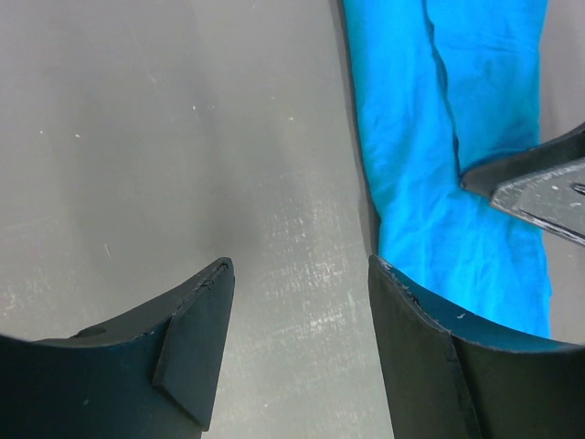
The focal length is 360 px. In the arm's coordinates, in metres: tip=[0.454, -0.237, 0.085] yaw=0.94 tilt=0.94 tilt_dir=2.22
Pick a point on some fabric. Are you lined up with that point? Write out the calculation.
Fabric: at (445, 70)
Spot straight below the gripper: (261, 255)
Offset right in the picture ~ 0.116 m
Offset up in the picture ~ 0.116 m
Picture right, in the arm's axes = (cos(yaw), sin(yaw)) = (cos(0.94), sin(0.94)) = (0.590, 0.808)
Picture up, in the arm's axes = (-sin(yaw), cos(yaw)) = (-0.808, 0.590)
Move = offset right * picture right + offset up * picture up = 0.116 * (0.590, 0.808) + 0.116 * (-0.808, 0.590) = (-0.025, 0.162) m
Target = tip + move = (0.454, -0.237) + (-0.025, 0.162) = (0.429, -0.075) m
Distance to move = sqrt((-0.025)**2 + 0.162**2) = 0.164 m
Lined up (within 0.02 m)? 0.164 >= 0.02, so no
